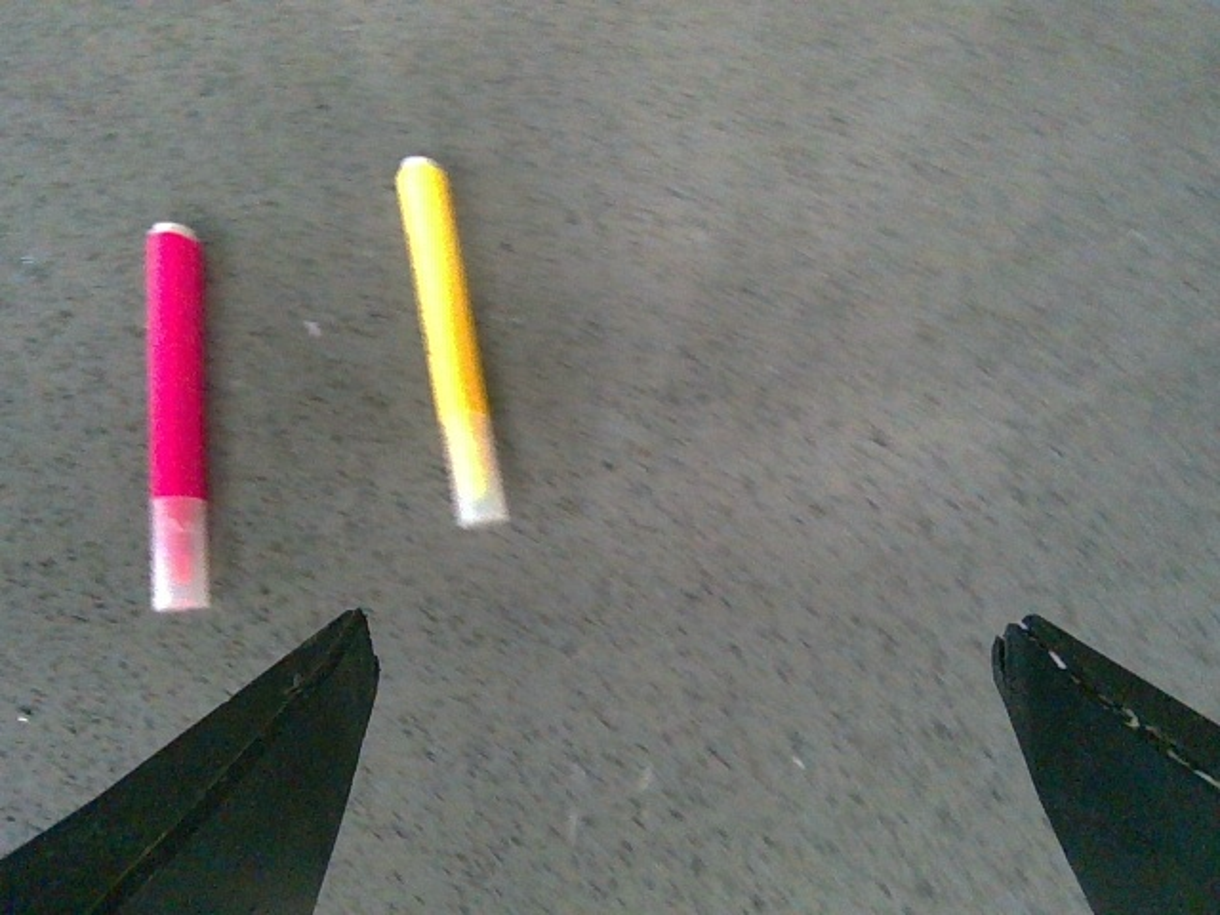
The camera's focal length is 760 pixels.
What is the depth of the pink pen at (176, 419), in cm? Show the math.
True size ~ 13.2 cm
Edge pixels: (173, 223), (180, 608)
Apparent size = sqrt((180 - 173)**2 + (608 - 223)**2) = 385 px
Depth = focal length * true size / apparent size = 760 * 13.2 / 385 = 26.1 cm
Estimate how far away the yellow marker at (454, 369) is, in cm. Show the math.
True size ~ 13.2 cm
Edge pixels: (417, 156), (482, 522)
Apparent size = sqrt((482 - 417)**2 + (522 - 156)**2) = 372 px
Depth = focal length * true size / apparent size = 760 * 13.2 / 372 = 27.0 cm
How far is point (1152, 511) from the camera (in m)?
0.251
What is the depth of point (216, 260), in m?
0.271
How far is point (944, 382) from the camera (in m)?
0.260
